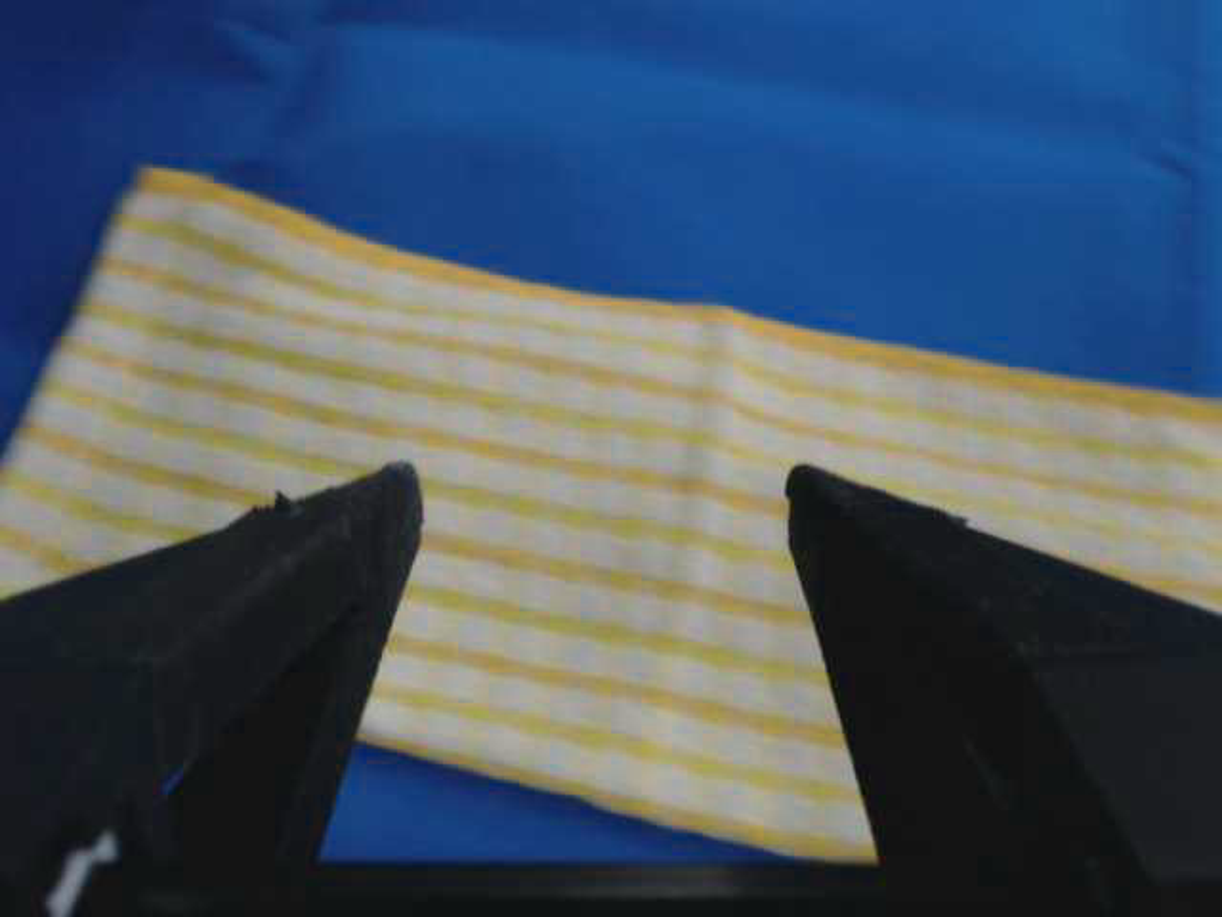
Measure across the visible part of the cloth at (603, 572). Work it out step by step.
Physical size: about 13.2 cm
Opposite edges: (556, 788), (663, 305)
Apparent size = sqrt((663 - 556)^2 + (788 - 305)^2) = 495 px
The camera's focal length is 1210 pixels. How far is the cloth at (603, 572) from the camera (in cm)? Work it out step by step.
Distance = focal length * physical size / apparent size = 1210 * 13.2 / 495 = 32.3 cm
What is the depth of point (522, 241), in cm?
34.9
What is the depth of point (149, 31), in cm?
37.2
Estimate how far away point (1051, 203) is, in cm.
35.7
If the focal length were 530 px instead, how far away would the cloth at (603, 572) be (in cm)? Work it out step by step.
Distance = focal length * physical size / apparent size = 530 * 13.2 / 495 = 14.1 cm
